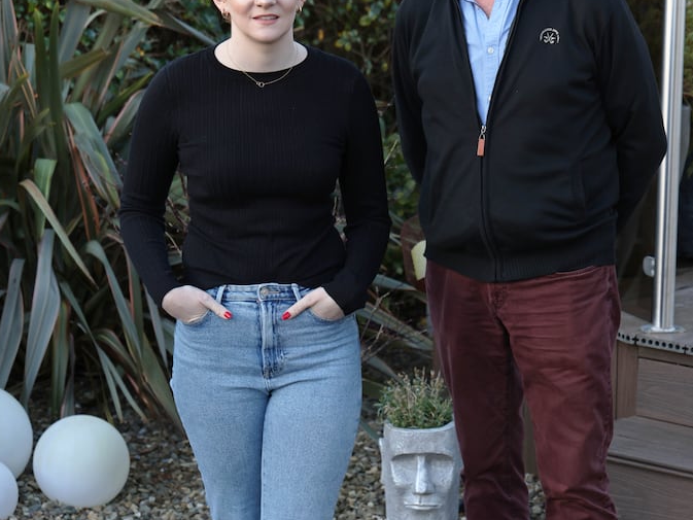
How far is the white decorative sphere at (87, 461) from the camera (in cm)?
409.4
